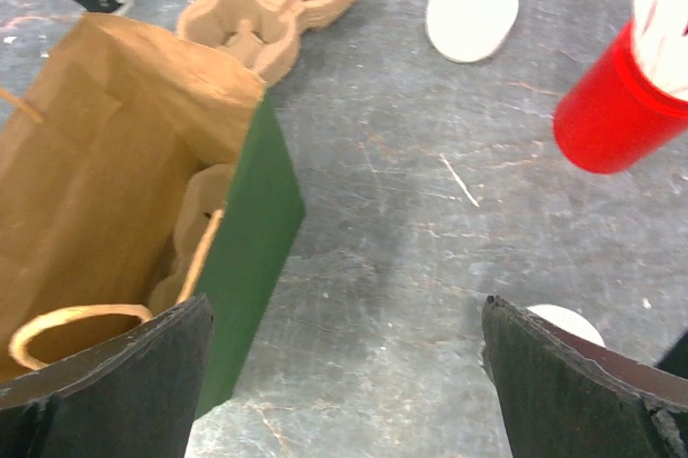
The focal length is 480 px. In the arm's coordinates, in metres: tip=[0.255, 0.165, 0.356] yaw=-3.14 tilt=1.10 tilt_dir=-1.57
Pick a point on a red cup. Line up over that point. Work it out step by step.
Red cup: at (619, 117)
Going straight down, the gripper lands at: (353, 340)
Gap right in the image ≈ 0.242 m
Gap up in the image ≈ 0.195 m
Image right, in the arm's axes = (cos(yaw), sin(yaw)) = (cos(-3.14), sin(-3.14)) = (-1.000, -0.002)
Image up, in the arm's axes = (-sin(yaw), cos(yaw)) = (0.002, -1.000)
Move = gap right × image right + gap up × image up = 0.242 × (-1.000, -0.002) + 0.195 × (0.002, -1.000) = (-0.242, -0.195) m
Goal = tip + move = (0.255, 0.165) + (-0.242, -0.195) = (0.013, -0.030) m
Distance to move = √((-0.242)² + (-0.195)²) = 0.311 m
Lined up before the move (within 0.02 m)? 0.311 ≥ 0.02, so no
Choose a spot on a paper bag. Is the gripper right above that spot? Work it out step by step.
Paper bag: at (146, 99)
Going straight down, the gripper lands at: (353, 340)
Gap right in the image ≈ -0.135 m
Gap up in the image ≈ 0.150 m
Image right, in the arm's axes = (cos(yaw), sin(yaw)) = (cos(-3.14), sin(-3.14)) = (-1.000, -0.002)
Image up, in the arm's axes = (-sin(yaw), cos(yaw)) = (0.002, -1.000)
Move = gap right × image right + gap up × image up = -0.135 × (-1.000, -0.002) + 0.150 × (0.002, -1.000) = (0.135, -0.150) m
Goal = tip + move = (0.255, 0.165) + (0.135, -0.150) = (0.390, 0.015) m
Distance to move = √(0.135² + (-0.150)²) = 0.202 m
Lined up (within 0.02 m)? 0.202 ≥ 0.02, so no
